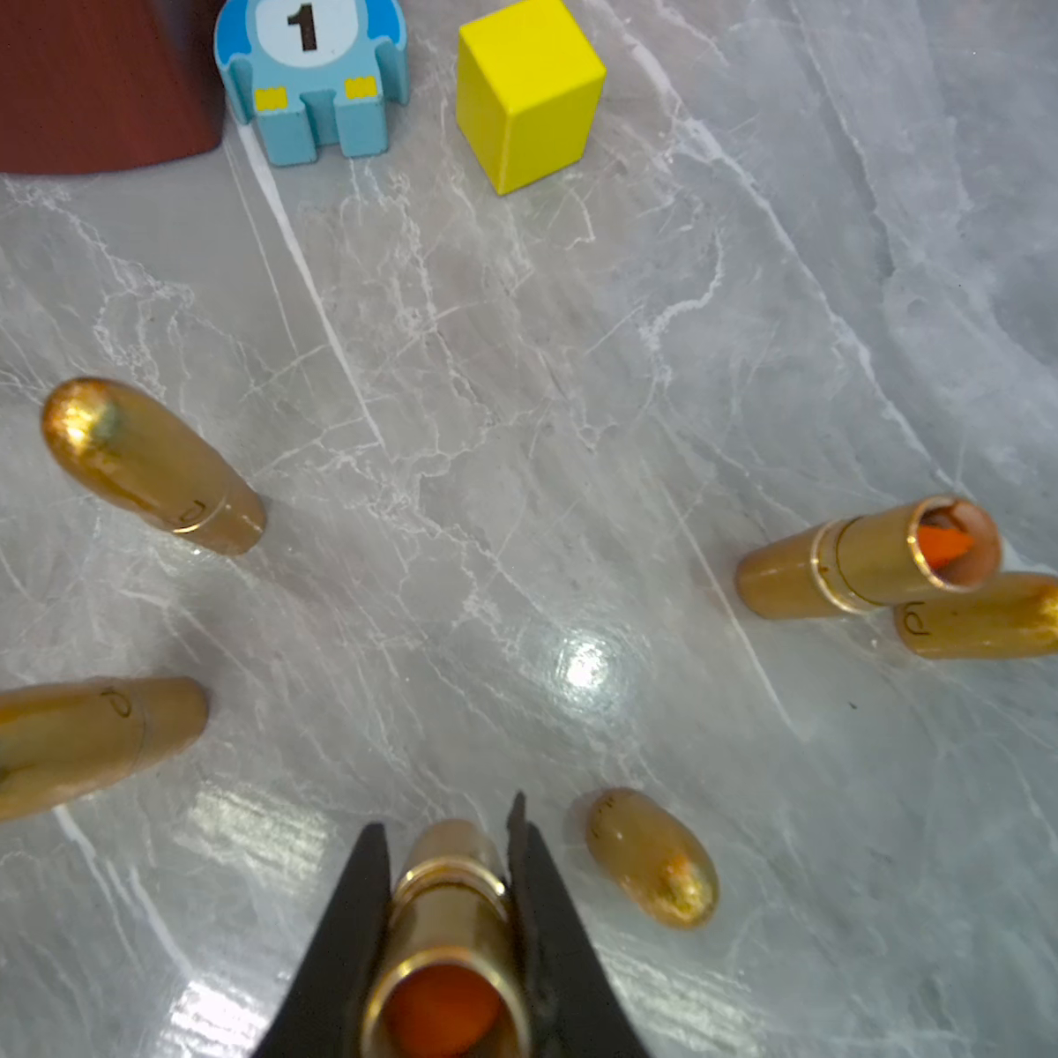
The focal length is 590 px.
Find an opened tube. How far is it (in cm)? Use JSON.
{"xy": [860, 560], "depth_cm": 11.4}
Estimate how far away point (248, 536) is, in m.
0.149
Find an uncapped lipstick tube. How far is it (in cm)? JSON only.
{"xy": [447, 926], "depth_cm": 6.5}
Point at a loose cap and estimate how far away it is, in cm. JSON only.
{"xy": [651, 855], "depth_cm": 11.4}
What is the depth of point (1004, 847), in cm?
14.6
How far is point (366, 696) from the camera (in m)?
0.150
